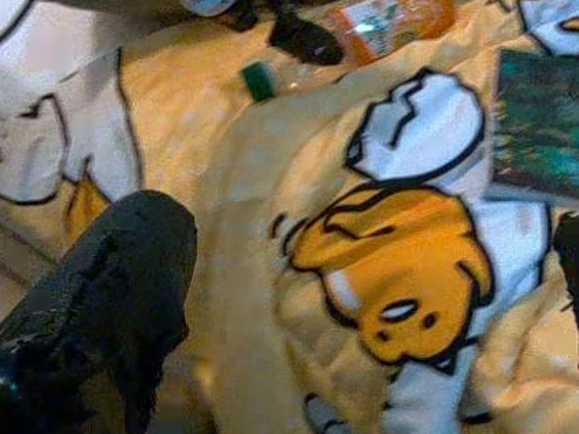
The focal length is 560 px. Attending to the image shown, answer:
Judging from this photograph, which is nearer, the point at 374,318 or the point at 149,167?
the point at 374,318

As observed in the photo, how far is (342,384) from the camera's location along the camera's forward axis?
1.311 feet

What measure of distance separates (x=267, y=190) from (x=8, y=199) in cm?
30.6

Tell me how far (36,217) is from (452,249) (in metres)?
0.405

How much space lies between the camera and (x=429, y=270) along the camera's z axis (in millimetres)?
332

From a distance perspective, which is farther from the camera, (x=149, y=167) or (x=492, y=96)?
(x=149, y=167)

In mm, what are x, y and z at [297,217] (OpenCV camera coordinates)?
(6, 0, 386)

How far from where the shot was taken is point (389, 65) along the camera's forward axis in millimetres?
420

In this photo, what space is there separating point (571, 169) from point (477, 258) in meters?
0.089

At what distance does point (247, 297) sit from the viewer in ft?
1.334

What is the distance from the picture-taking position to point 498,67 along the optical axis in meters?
0.395

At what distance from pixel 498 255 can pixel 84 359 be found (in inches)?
11.35

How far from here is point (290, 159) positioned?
39.7 centimetres

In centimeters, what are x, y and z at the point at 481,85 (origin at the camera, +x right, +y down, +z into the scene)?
(14.2, -9.8, 39.7)

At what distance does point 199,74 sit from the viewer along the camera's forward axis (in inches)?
18.78

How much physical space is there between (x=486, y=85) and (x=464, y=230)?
12.8cm

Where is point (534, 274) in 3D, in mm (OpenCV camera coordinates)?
(139, 33, 308)

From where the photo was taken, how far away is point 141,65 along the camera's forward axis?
1.654 ft

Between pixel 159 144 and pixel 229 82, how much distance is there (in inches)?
2.99

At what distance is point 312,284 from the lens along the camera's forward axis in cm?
38.5

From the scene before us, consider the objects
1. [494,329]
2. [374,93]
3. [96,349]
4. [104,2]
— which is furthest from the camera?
[104,2]

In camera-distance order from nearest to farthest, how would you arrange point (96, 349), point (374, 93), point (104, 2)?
1. point (96, 349)
2. point (374, 93)
3. point (104, 2)

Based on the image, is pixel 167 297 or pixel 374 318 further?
pixel 374 318
